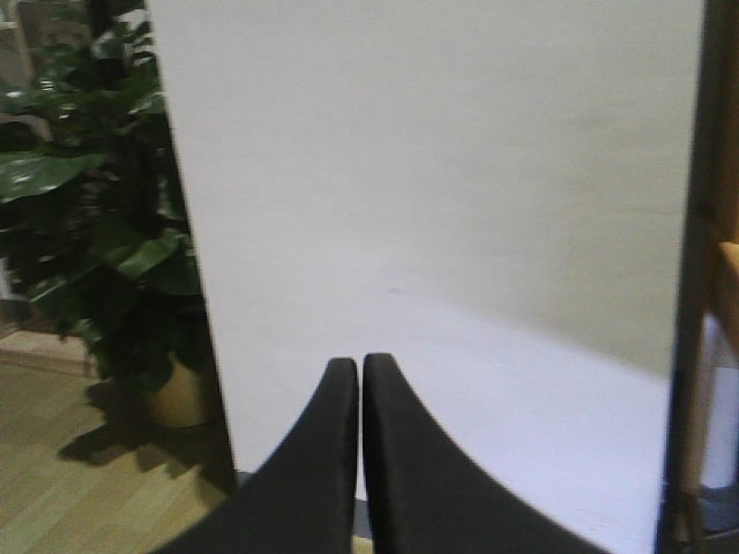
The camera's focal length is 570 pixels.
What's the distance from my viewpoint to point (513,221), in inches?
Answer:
34 in
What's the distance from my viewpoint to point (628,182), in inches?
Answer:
34 in
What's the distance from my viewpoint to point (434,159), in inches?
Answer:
35 in
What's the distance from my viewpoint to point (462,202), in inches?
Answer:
35 in
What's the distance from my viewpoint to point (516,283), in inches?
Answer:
35 in
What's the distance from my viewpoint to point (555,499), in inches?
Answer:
37 in
